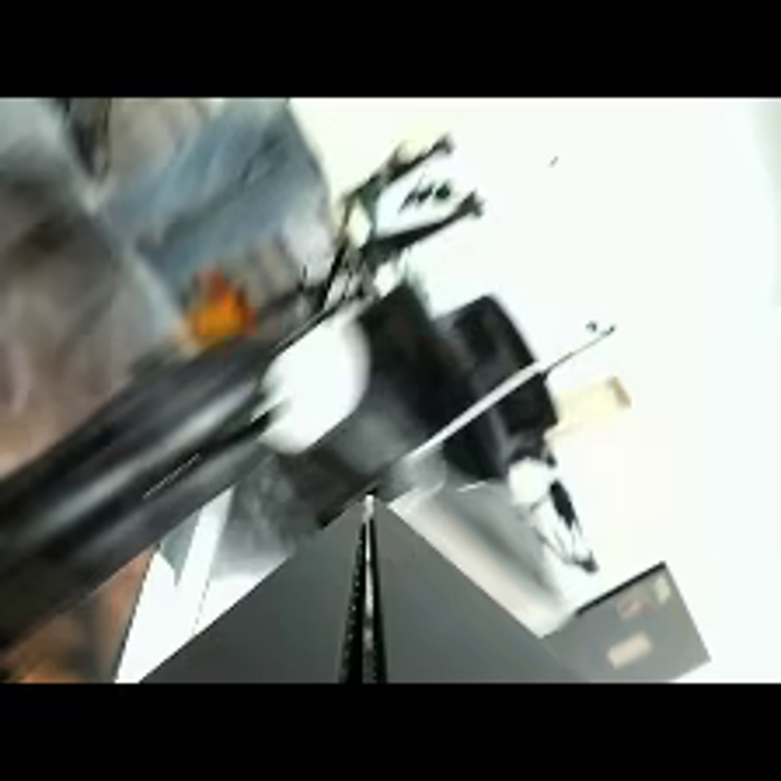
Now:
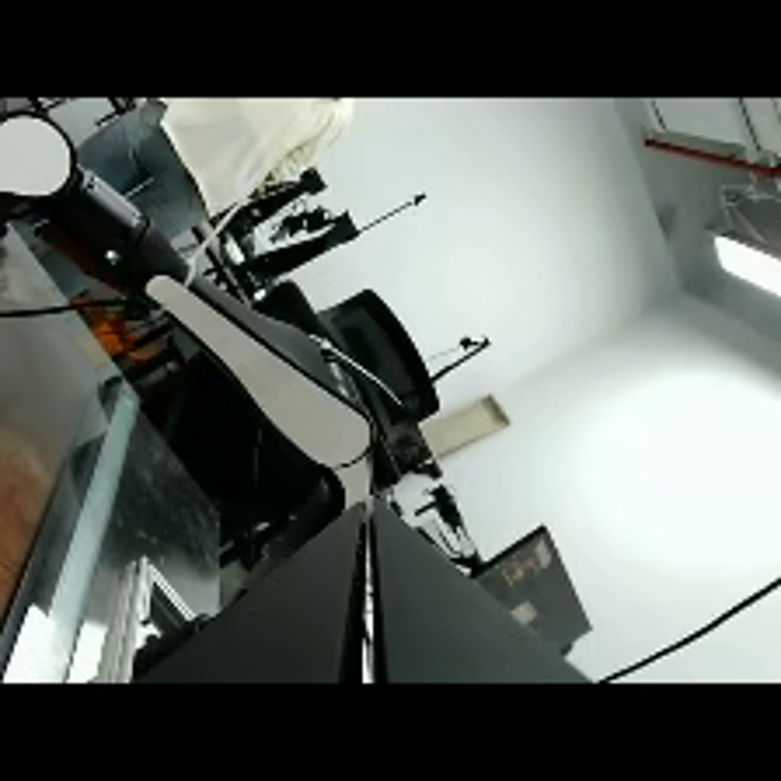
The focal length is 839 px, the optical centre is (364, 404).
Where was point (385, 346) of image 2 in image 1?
[505, 359]
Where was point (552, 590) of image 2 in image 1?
[668, 622]
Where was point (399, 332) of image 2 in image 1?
[521, 346]
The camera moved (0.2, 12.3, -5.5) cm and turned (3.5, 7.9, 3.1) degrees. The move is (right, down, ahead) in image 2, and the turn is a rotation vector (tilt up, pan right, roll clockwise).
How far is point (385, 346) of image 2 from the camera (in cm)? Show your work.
Same point in image 1: (505, 359)
Lens distortion: small
Corrected for the turn = (505, 359) rotated by (-3.5, -7.9, -3.1) degrees = (387, 406)
Shift in y = 406 - 346 = 60 px
Pixels from centre = 406 - 404 = 2 px
Depth = (focal length · move down - pixels from centre · move ahead) / shift = (839 · 12.3 - 2 · (-5.5)) / 60 = (10319.7 - (-11)) / 60 = 10330.7 / 60 = 172.2 cm
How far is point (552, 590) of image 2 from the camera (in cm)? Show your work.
Same point in image 1: (668, 622)
Lens distortion: small
Corrected for the turn = (668, 622) rotated by (-3.5, -7.9, -3.1) degrees = (559, 654)
Shift in y = 654 - 590 = 64 px
Pixels from centre = 654 - 404 = 250 px
Depth = (focal length · move down - pixels from centre · move ahead) / shift = (839 · 12.3 - 250 · (-5.5)) / 64 = (10319.7 - (-1375)) / 64 = 11694.7 / 64 = 182.7 cm
